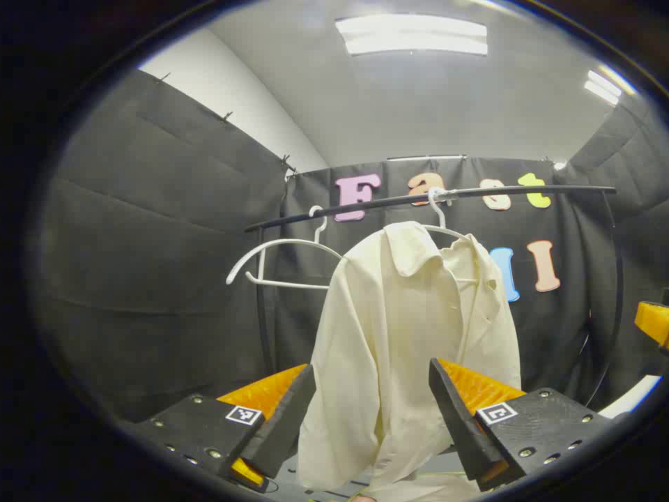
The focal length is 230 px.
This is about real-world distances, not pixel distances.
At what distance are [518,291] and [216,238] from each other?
1360mm

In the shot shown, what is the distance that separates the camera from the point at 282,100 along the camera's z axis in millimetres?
1899

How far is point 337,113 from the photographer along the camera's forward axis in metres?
2.077

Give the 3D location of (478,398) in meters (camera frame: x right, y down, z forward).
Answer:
(0.068, 0.085, 0.070)

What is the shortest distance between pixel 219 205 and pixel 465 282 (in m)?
1.036

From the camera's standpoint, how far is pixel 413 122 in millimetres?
2006

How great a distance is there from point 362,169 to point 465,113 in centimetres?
159.5

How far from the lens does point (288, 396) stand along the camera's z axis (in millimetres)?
96

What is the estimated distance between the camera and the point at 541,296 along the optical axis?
641mm

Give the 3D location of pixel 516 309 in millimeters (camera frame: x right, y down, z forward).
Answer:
(761, 286, 683)

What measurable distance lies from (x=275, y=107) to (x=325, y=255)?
1.881 m

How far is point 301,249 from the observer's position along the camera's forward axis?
121.9cm

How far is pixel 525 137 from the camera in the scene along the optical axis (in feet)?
5.056

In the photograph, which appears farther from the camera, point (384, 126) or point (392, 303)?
point (384, 126)

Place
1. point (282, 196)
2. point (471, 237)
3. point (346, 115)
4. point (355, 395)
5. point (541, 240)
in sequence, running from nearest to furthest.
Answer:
point (355, 395) → point (471, 237) → point (541, 240) → point (282, 196) → point (346, 115)

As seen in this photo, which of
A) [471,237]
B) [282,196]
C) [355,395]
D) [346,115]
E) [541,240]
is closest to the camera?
[355,395]

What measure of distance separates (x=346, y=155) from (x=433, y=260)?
2.886 meters

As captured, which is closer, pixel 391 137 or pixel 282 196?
pixel 282 196

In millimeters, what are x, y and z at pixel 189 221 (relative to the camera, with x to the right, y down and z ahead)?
(-607, -137, 775)

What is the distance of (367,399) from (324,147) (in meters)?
3.029

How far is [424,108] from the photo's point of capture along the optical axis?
69.67 inches

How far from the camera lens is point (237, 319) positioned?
0.908 m

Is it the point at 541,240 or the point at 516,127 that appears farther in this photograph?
the point at 516,127
